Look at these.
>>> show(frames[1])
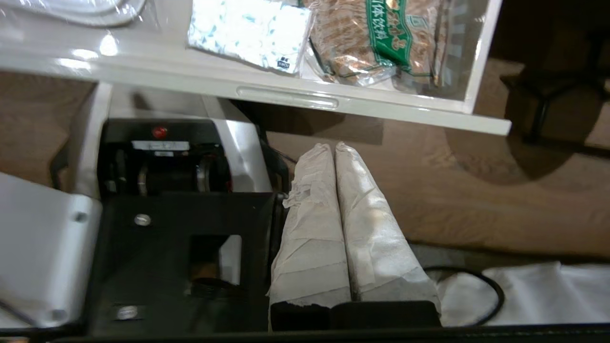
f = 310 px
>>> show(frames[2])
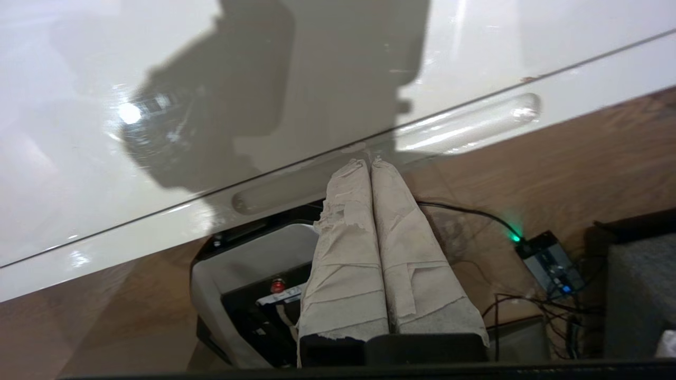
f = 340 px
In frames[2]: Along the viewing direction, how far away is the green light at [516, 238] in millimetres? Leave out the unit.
898

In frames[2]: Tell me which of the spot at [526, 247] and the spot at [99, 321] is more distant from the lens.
spot at [99, 321]

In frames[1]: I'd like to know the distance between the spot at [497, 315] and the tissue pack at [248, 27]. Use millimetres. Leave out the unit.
714

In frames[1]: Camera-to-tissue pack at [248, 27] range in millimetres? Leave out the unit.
487

